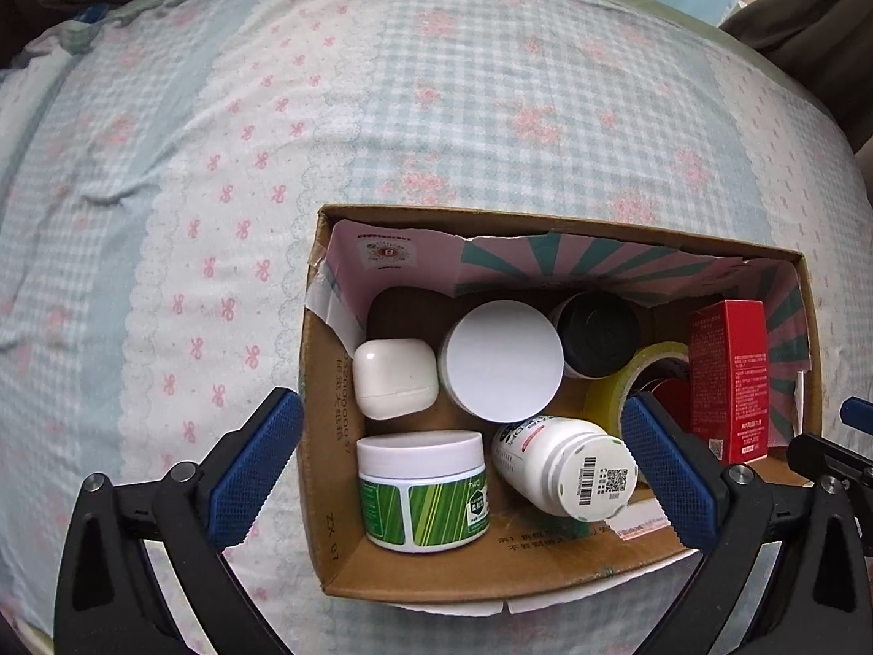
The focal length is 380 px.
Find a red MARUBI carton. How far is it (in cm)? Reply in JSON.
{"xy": [730, 376], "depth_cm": 18.7}
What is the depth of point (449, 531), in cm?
15.9
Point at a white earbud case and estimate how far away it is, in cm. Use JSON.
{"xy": [394, 377], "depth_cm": 19.6}
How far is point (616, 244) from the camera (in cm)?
18.8
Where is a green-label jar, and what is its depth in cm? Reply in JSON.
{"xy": [423, 490], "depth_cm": 16.2}
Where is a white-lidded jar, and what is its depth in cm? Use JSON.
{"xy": [500, 361], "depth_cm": 20.9}
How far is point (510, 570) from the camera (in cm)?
14.5
